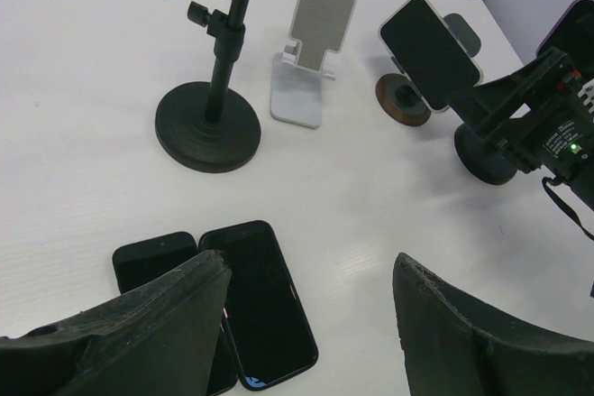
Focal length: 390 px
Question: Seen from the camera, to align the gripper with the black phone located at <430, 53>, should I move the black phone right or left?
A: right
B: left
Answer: B

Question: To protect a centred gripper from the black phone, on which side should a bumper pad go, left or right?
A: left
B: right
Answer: B

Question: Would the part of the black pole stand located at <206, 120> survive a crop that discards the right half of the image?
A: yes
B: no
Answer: A

